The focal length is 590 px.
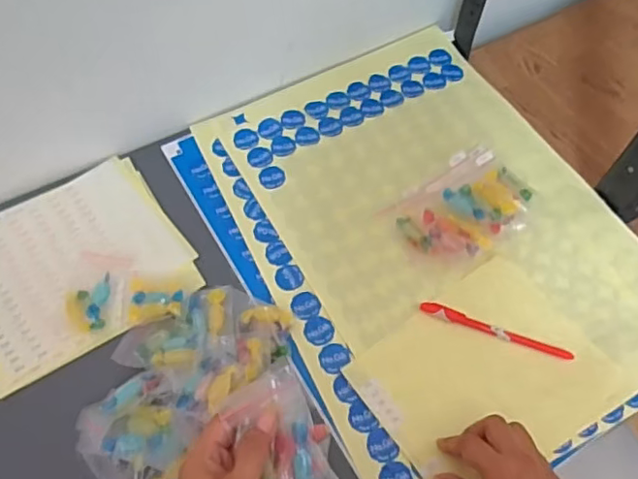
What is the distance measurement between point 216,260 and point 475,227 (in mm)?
255

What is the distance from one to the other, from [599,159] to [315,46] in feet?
1.156

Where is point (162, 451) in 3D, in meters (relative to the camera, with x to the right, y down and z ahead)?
(-0.127, 0.172, 0.479)

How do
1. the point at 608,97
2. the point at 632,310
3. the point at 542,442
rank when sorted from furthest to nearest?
1. the point at 608,97
2. the point at 632,310
3. the point at 542,442

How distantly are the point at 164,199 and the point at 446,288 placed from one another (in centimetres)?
30.2

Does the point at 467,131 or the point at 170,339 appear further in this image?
the point at 467,131

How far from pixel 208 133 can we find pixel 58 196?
17.0cm

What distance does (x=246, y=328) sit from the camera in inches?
21.46

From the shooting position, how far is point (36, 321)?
54.8cm

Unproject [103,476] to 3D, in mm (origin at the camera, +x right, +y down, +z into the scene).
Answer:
(-179, 196, 489)

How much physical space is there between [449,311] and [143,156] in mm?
360

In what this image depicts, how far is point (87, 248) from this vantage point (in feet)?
1.920

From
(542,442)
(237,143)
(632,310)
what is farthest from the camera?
(237,143)

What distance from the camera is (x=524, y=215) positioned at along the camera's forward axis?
1.947ft

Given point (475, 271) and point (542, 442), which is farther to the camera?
point (475, 271)

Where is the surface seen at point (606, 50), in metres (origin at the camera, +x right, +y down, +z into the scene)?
(0.371, -0.244, 0.762)

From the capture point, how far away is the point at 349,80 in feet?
2.270

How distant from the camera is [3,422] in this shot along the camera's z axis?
0.564 meters

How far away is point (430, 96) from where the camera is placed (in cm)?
67.9

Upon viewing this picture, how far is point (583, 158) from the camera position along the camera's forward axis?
68.5 centimetres

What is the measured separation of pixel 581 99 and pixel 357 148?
0.304m

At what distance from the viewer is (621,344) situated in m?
0.541

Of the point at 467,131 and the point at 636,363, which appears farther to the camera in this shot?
the point at 467,131
